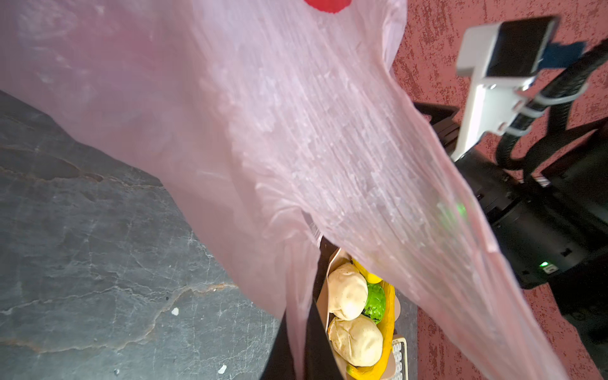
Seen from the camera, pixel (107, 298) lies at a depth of 16.2 cm.
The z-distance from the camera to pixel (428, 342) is 72.4 cm.
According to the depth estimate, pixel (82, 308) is 15.2 cm from the camera.
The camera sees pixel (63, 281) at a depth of 14.7 cm.
